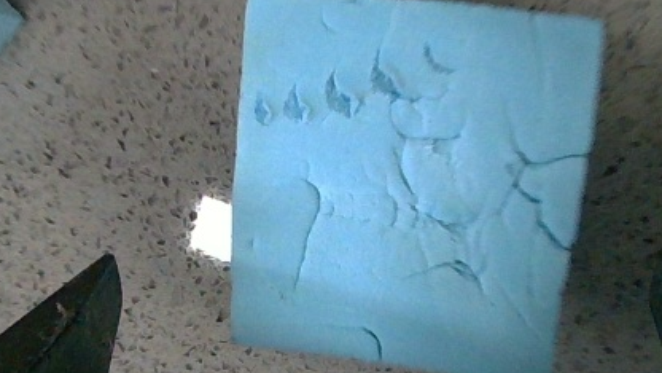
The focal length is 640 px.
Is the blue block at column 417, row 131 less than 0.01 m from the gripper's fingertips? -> no
